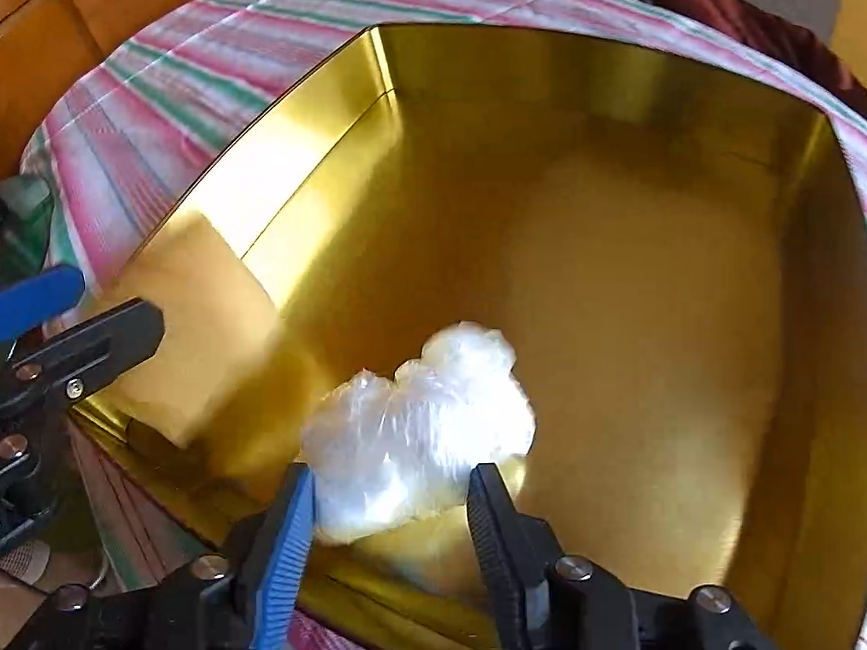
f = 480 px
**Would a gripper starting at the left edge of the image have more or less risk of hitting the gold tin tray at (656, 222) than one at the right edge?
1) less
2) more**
1) less

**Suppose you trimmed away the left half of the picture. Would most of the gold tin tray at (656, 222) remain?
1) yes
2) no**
1) yes

